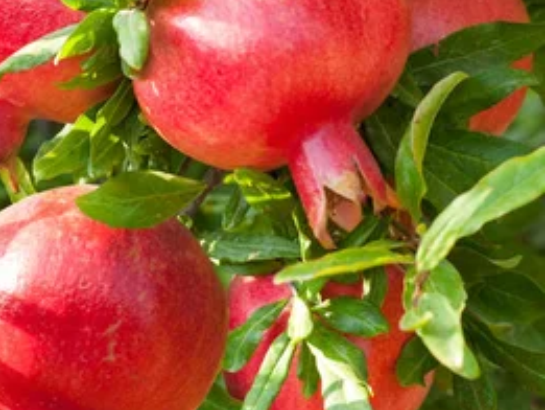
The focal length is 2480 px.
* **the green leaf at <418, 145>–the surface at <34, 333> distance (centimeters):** 13
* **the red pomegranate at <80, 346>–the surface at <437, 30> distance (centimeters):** 17
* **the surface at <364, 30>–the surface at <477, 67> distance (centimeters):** 9
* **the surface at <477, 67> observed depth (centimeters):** 80
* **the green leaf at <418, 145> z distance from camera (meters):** 0.73
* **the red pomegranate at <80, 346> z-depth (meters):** 0.73
